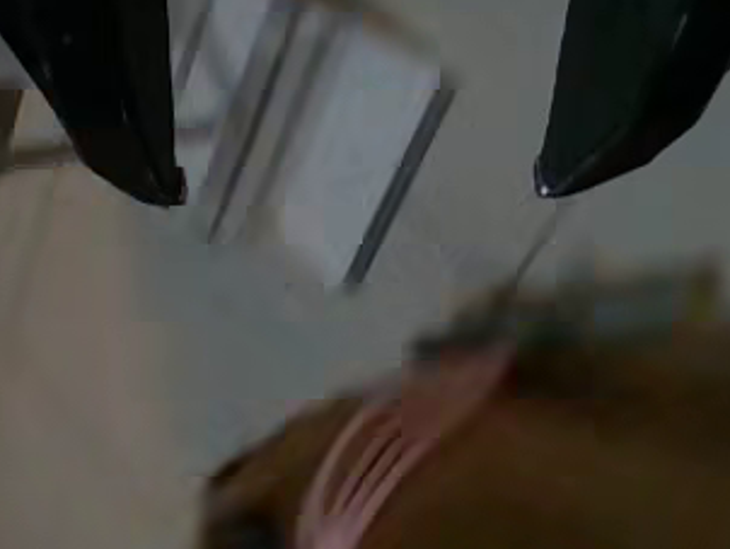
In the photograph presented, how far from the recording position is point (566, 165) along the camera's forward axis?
10.8 cm

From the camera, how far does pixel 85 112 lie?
0.09 metres

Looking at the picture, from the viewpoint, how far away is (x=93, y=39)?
0.257 ft

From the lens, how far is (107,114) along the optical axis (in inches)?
3.42
